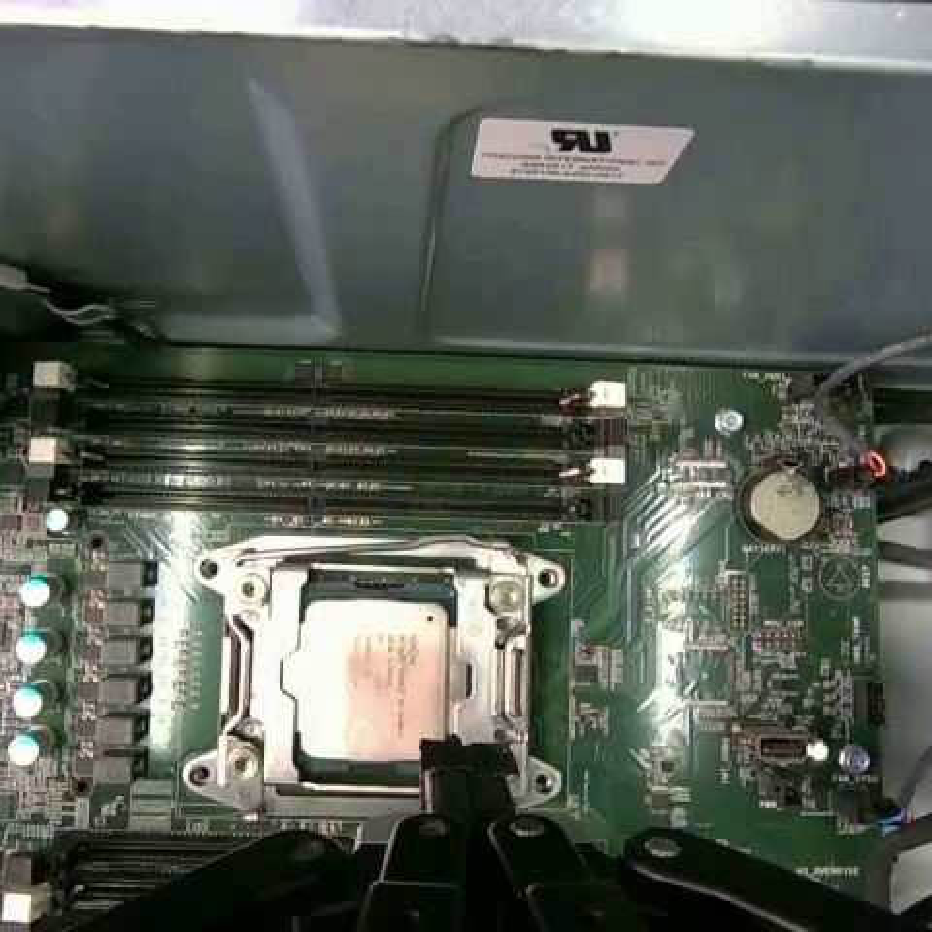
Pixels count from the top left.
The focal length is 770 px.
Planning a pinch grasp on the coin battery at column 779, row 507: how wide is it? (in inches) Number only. 0.9
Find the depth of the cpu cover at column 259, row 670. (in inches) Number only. 8.1
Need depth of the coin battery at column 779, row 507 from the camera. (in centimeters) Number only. 21.4
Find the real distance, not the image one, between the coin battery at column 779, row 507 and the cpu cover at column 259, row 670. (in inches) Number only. 5.9
